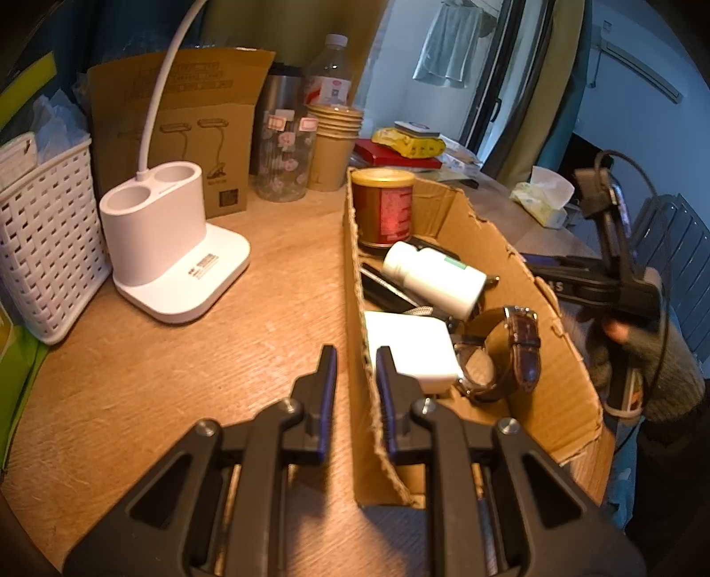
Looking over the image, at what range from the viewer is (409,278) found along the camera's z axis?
0.652 feet

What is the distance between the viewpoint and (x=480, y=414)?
0.148 m

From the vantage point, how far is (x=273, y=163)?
26.8cm

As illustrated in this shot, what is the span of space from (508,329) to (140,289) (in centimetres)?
23.5

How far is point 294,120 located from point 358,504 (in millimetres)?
317

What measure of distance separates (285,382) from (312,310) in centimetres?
6.2

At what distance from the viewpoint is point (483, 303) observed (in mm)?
205

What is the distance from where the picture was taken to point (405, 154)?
0.430 m

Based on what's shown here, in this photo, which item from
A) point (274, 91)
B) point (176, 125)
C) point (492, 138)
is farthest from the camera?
point (492, 138)

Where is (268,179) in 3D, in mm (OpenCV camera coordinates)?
(-97, -120, 282)

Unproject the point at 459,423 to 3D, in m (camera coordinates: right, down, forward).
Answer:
(0.031, 0.040, 0.068)

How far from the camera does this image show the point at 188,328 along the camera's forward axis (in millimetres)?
155

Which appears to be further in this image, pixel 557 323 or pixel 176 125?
pixel 176 125

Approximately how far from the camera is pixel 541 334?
5.62 inches

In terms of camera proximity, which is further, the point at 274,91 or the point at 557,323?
the point at 274,91

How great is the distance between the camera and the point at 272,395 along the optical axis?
0.140 metres

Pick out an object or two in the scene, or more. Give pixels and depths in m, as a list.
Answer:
- brown-strap watch (510,351): 0.122 m
- white bottle (437,275): 0.191 m
- white charger block (411,351): 0.142 m
- red can (385,207): 0.216 m
- torn cardboard box (550,355): 0.132 m

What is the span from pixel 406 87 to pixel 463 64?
3.001 feet
